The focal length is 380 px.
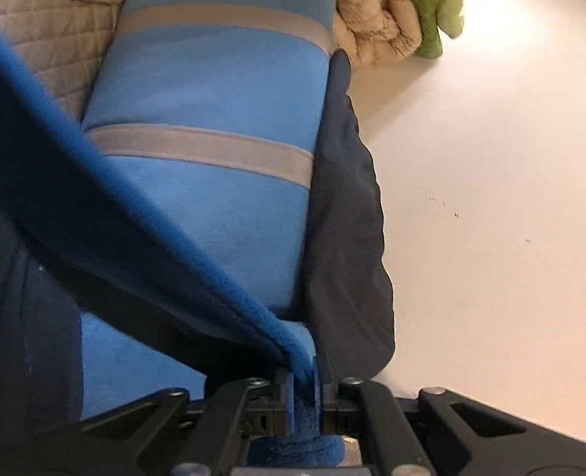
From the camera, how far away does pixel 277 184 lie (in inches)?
18.13

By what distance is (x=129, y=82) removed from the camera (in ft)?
1.38

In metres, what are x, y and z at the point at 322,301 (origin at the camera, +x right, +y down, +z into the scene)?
(0.036, 0.077, 0.460)

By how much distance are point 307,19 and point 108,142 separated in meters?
0.33

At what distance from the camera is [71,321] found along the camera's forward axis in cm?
36.6

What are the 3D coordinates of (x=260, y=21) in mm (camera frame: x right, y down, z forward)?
(-48, -312, 481)

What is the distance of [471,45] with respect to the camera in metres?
0.85

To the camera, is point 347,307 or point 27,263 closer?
point 27,263

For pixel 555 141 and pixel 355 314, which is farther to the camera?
pixel 555 141

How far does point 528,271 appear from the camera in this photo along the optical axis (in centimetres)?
67.5

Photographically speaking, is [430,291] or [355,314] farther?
[430,291]

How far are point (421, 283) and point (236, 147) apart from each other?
457 mm

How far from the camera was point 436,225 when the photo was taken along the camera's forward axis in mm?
741

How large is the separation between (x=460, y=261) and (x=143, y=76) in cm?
64.6

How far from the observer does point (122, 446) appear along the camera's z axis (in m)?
0.06

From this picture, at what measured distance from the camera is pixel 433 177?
0.77 m

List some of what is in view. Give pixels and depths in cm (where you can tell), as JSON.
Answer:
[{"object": "plain cream floor", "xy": [528, 186], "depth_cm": 72.7}, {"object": "blue fleece", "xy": [160, 236]}, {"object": "dark cloth", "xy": [348, 215], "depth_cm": 50.2}]

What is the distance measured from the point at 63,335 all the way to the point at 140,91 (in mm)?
299
